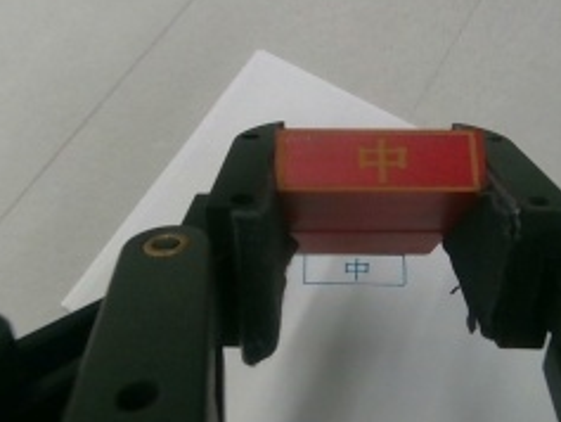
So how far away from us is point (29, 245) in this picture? 16cm
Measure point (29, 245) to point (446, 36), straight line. 16cm
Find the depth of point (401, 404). 14cm
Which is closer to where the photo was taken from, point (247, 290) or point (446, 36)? point (247, 290)
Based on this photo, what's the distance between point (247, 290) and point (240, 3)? 14cm
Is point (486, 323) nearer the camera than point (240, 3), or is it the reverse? point (486, 323)
